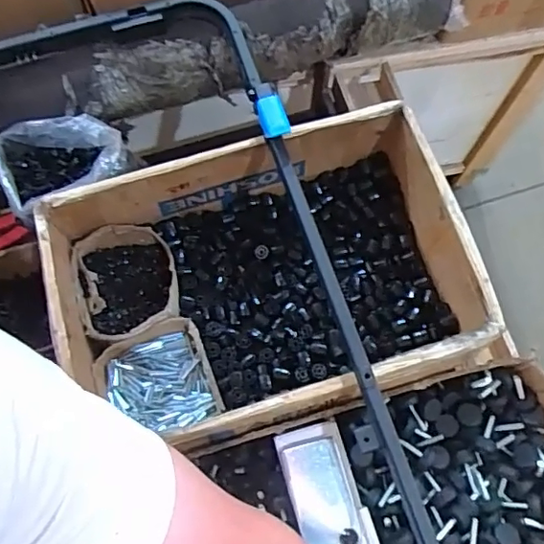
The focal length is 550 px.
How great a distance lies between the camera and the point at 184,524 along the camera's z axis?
0.327 metres

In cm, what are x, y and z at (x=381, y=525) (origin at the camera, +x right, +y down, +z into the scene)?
(14.0, 32.4, 70.9)

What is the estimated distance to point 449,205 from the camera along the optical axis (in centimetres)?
70.4

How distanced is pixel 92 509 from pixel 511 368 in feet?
1.921

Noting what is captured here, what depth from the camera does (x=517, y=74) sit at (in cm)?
118.0

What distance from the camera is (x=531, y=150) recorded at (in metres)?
1.686

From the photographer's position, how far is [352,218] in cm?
86.6

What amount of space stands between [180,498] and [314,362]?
0.443 meters

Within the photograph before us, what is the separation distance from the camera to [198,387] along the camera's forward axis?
78.3cm

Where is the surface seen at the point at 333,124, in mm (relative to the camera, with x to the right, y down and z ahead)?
(84, -201, 753)

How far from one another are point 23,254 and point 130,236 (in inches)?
6.62

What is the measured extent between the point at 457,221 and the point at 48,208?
52.6 cm

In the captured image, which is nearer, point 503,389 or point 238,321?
point 503,389

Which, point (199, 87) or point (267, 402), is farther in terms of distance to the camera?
point (199, 87)

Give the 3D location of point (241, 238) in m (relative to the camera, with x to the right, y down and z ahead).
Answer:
(-0.047, -0.051, 0.856)

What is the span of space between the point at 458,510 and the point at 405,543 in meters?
0.078

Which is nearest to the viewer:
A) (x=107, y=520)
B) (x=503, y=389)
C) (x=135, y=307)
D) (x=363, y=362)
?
(x=107, y=520)

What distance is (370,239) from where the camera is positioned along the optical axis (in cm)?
84.0

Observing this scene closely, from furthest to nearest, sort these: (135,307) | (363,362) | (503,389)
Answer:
(135,307) > (503,389) > (363,362)

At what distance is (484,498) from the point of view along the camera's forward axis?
2.295 feet

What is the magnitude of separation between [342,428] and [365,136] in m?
0.410

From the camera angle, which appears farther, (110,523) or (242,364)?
(242,364)

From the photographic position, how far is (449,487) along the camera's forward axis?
702mm
